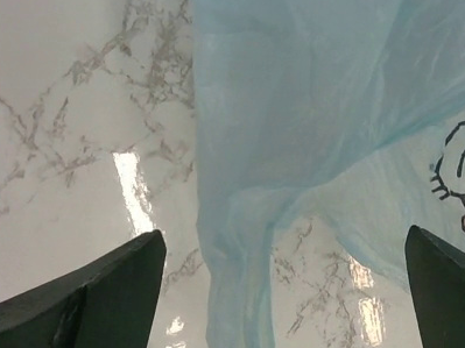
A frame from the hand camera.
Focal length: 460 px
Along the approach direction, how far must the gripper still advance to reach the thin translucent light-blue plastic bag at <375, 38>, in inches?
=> 6.2 in
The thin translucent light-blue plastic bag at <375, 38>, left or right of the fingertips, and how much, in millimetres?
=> 54 mm to the right
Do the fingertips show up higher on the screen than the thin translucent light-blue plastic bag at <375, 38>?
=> no
